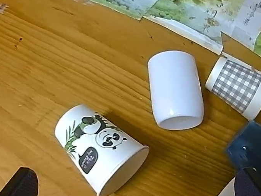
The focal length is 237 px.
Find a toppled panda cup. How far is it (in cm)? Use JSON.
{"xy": [101, 146], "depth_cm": 21.5}
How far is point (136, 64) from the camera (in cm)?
34.8
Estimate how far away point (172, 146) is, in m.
0.292
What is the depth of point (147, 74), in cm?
34.3
